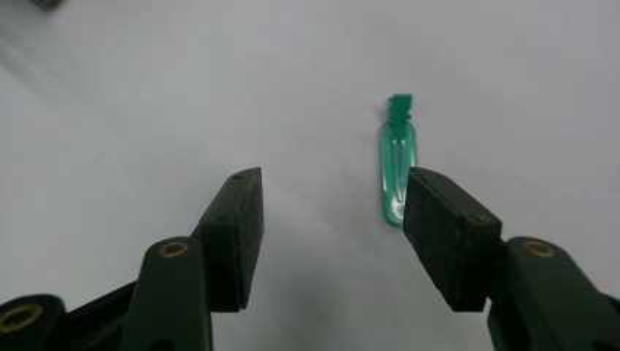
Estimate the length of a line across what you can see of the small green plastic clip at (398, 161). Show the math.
True span ≈ 5.3 cm
Edge pixels: (398, 94), (398, 225)
Span in the image = 225 - 94 = 131 px
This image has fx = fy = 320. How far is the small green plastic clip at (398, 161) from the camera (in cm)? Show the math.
Distance = focal length · true span / span in the image = 320 · 5.3 / 131 = 12.9 cm
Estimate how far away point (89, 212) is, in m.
0.14
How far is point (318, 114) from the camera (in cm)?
14.1
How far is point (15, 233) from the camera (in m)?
0.14
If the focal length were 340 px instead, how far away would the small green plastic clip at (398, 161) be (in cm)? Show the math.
Distance = focal length · true span / span in the image = 340 · 5.3 / 131 = 13.8 cm
